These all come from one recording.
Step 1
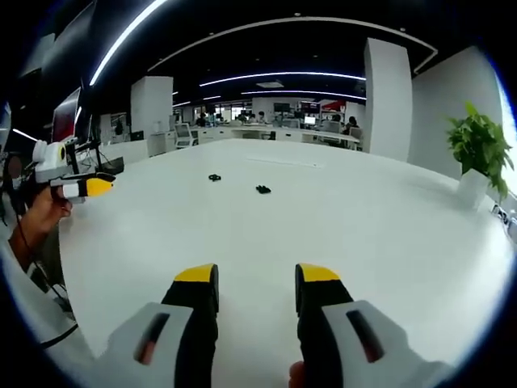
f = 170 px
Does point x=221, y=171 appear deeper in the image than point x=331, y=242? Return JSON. {"estimate": true}
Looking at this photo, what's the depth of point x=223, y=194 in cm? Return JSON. {"estimate_cm": 30.9}
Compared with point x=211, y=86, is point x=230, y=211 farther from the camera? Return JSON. {"estimate": false}
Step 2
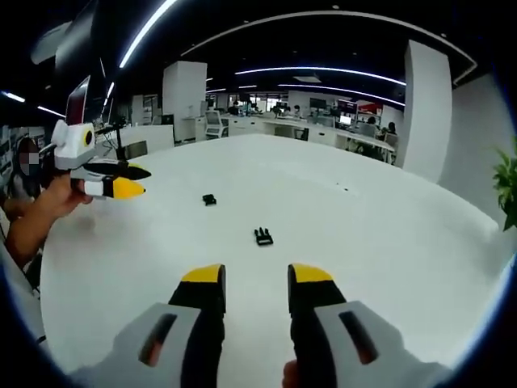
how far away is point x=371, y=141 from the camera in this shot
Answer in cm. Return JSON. {"estimate_cm": 188.5}
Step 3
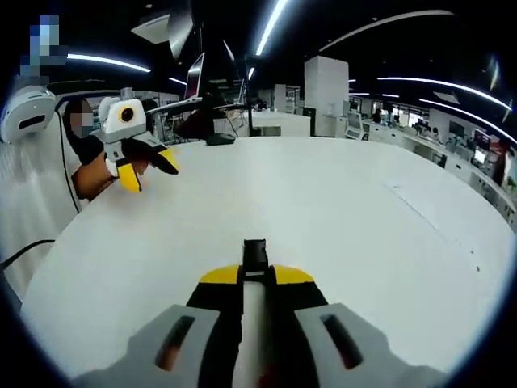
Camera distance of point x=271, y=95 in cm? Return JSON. {"estimate_cm": 536.9}
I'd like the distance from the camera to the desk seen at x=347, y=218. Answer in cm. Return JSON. {"estimate_cm": 18.9}
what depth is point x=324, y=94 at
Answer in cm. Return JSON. {"estimate_cm": 395.9}
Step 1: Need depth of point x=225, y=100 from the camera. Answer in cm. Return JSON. {"estimate_cm": 523.8}
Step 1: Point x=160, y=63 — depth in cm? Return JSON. {"estimate_cm": 299.5}
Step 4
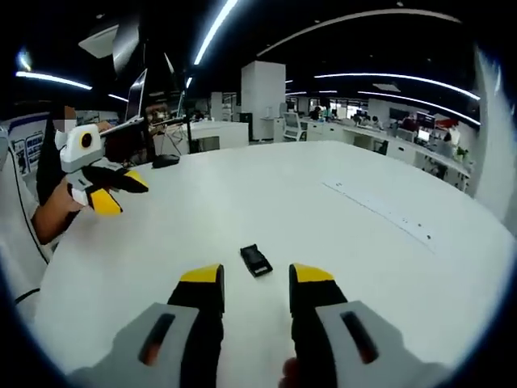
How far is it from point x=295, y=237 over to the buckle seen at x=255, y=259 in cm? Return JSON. {"estimate_cm": 6.4}
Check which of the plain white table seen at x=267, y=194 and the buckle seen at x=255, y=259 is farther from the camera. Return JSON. {"estimate": "plain white table"}
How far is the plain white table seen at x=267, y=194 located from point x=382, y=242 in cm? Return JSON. {"estimate_cm": 21.3}
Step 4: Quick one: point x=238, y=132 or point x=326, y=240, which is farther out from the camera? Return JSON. {"estimate": "point x=238, y=132"}
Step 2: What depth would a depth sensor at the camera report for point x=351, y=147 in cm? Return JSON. {"estimate_cm": 306.1}
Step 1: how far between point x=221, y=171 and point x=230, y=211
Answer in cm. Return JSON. {"estimate_cm": 20.8}
